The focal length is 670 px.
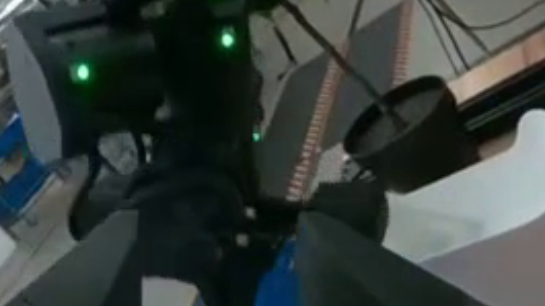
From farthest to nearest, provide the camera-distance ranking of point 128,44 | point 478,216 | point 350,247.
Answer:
point 478,216, point 128,44, point 350,247

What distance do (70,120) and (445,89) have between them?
0.46 m

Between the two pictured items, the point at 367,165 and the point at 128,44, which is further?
the point at 367,165

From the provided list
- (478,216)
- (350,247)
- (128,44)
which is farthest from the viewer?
(478,216)

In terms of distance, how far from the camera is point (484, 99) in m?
0.78

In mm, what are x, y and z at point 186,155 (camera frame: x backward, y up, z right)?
(-362, -1, -48)

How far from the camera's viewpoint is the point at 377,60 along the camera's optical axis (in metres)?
3.51

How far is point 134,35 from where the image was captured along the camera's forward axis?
0.33 meters

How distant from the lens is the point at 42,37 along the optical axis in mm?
311

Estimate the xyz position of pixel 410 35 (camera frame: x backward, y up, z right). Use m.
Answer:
(-3.439, 0.586, 0.664)

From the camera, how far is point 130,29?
0.34 metres

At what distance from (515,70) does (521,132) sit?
246mm

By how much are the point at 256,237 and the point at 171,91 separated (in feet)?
0.32

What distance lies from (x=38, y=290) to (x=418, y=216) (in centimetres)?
60.9

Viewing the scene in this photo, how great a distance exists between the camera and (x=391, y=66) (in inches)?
130.12

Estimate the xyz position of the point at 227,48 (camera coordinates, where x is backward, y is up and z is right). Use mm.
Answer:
(-354, 56, -25)

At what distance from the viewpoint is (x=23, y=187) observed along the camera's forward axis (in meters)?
5.14

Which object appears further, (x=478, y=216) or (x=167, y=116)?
(x=478, y=216)

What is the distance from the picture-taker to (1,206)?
5032 millimetres

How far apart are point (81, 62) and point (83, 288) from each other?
0.825ft

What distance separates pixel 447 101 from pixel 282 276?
1.065 feet

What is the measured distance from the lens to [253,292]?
40.8cm

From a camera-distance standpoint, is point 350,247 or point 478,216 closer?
point 350,247
